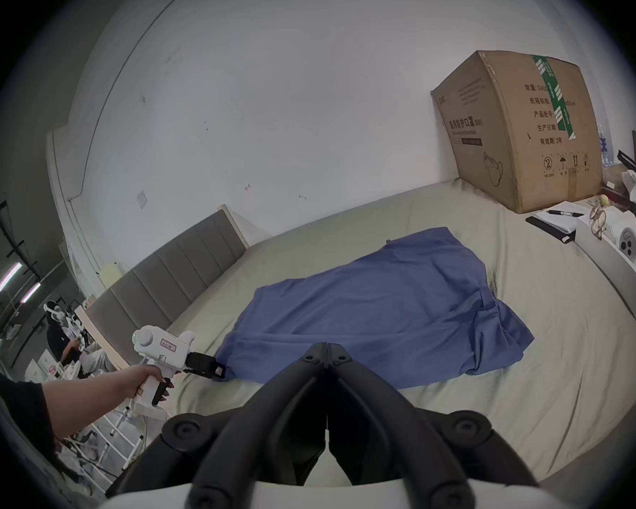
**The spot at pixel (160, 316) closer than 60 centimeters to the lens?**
no

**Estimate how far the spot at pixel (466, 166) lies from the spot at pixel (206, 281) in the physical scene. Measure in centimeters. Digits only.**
153.0

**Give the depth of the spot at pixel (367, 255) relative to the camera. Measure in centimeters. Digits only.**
59.7

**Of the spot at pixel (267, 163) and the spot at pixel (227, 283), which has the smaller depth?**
spot at pixel (227, 283)

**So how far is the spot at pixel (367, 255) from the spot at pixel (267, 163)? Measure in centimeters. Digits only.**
94.1

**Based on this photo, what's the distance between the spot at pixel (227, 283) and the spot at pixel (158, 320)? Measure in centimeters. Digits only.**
41.6

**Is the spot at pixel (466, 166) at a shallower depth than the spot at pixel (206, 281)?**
yes

